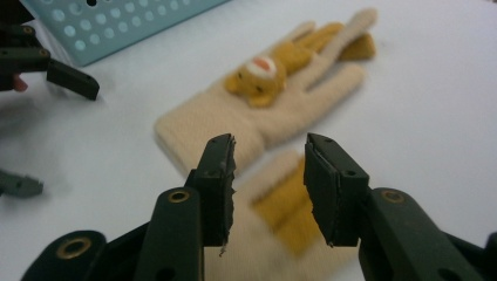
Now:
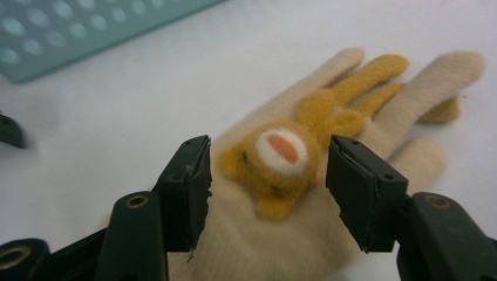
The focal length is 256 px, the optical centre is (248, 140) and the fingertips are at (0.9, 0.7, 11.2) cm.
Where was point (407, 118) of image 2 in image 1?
[335, 48]
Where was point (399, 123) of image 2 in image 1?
[331, 51]
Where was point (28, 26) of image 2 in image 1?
[94, 25]
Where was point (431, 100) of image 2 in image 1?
[349, 36]
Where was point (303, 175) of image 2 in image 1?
[274, 79]
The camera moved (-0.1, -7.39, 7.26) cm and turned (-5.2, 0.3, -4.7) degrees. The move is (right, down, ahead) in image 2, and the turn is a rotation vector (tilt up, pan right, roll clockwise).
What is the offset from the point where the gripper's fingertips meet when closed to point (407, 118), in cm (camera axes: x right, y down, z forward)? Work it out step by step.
Same point in image 1: (335, 48)
Lens distortion: small
With the camera's turn undone = (335, 48) rotated by (5.2, -0.3, 4.7) degrees = (345, 29)
Shift in y = 29 - 118 = -89 px
Pixels from centre = 29 - 140 = -111 px
Depth = (focal length * move down - pixels from centre * move ahead) / shift = (256 * (-7.39) - (-111) * 7.26) / (-89) = (-1891.84 - (-805.86)) / (-89) = -1085.98 / (-89) = 12.2 cm
Right of the camera = (x - centre x) * depth / focal length = (407 - 248) * 12.2 / 256 = 7.6 cm
Down from the camera = (y - centre y) * depth / focal length = (118 - 140) * 12.2 / 256 = -1.0 cm
Offset = (right, down, depth) - fingertips = (7.6, -1.0, 12.2) - (0.9, 0.7, 11.2) = (6.7, -1.7, 1.0) cm
If I closed now, would that point be between the fingertips? no
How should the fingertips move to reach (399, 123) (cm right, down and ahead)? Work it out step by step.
Same point in image 1: (331, 51)
Lens distortion: small
With the camera's turn undone = (331, 51) rotated by (5.2, -0.3, 4.7) degrees = (341, 32)
Shift in y = 32 - 123 = -91 px
Pixels from centre = 32 - 140 = -108 px
Depth = (focal length * move down - pixels from centre * move ahead) / shift = (256 * (-7.39) - (-108) * 7.26) / (-91) = (-1891.84 - (-784.08)) / (-91) = -1107.76 / (-91) = 12.2 cm
Right of the camera = (x - centre x) * depth / focal length = (399 - 248) * 12.2 / 256 = 7.2 cm
Down from the camera = (y - centre y) * depth / focal length = (123 - 140) * 12.2 / 256 = -0.8 cm
Offset = (right, down, depth) - fingertips = (7.2, -0.8, 12.2) - (0.9, 0.7, 11.2) = (6.3, -1.5, 1.0) cm
If I closed now, would that point be between the fingertips? no
